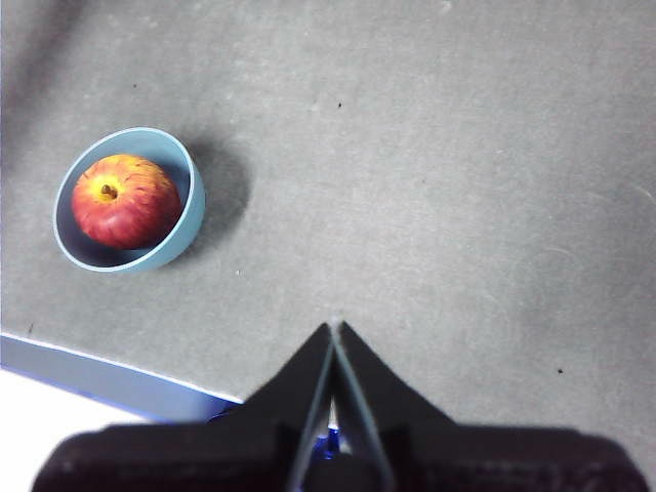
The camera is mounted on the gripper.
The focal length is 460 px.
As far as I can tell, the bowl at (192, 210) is 34.5 cm from the camera.
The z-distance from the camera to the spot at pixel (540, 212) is 33.8 cm.
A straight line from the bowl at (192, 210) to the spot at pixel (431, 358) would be 20.4 cm long.
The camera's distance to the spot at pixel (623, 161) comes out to 33.6 cm.
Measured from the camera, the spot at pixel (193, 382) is 35.7 cm away.
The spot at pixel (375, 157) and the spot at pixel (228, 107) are 15.2 cm apart.
